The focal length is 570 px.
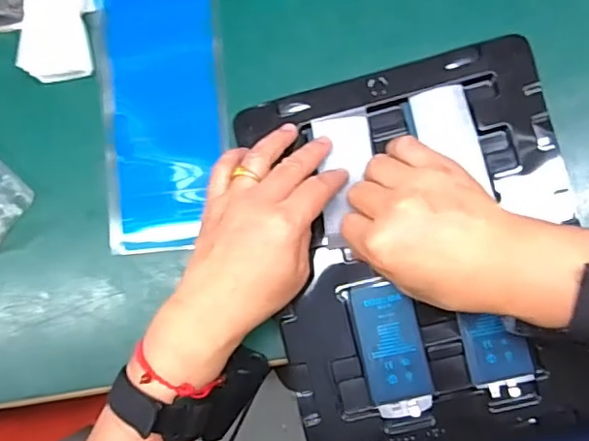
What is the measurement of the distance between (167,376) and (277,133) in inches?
7.05

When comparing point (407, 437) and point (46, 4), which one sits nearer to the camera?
point (407, 437)

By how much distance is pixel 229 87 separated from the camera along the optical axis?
0.446m

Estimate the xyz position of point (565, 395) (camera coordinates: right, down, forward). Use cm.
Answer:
(18.5, 12.0, 37.3)

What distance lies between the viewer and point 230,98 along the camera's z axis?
1.463ft

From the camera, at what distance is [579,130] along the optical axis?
1.322ft

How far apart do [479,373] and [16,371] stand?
355 mm

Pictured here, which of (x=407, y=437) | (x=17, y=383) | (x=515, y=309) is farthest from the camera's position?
(x=17, y=383)

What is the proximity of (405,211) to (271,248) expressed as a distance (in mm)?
85

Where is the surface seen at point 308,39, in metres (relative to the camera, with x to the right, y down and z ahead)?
(0.011, -0.137, 0.445)

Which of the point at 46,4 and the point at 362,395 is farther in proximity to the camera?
the point at 46,4

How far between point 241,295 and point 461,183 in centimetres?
14.6

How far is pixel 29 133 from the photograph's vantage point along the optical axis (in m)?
0.470

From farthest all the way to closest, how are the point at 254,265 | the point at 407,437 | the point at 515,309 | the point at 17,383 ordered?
the point at 17,383 > the point at 407,437 > the point at 254,265 > the point at 515,309

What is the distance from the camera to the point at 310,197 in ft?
1.199

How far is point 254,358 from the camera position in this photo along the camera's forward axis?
412mm

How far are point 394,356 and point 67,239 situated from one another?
0.881 feet

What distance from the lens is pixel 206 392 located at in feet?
1.153

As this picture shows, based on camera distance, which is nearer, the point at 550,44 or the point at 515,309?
the point at 515,309

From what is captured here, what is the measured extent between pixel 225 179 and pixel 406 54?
16.7 cm

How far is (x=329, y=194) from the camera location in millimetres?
375

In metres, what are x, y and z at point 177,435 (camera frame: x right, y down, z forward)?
(-0.073, 0.136, 0.353)

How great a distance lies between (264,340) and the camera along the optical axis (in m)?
0.420
